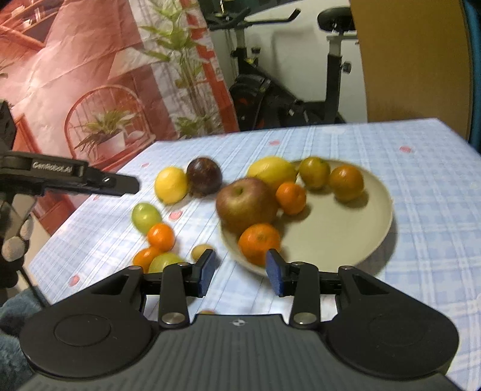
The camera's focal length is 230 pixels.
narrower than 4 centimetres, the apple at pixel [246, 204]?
nope
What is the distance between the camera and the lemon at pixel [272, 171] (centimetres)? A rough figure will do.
27
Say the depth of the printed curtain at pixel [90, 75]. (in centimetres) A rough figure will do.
70
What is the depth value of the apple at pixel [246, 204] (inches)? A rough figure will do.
9
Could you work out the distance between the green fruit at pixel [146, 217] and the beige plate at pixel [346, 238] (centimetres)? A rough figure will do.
25
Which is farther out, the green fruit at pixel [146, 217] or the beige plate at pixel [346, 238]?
green fruit
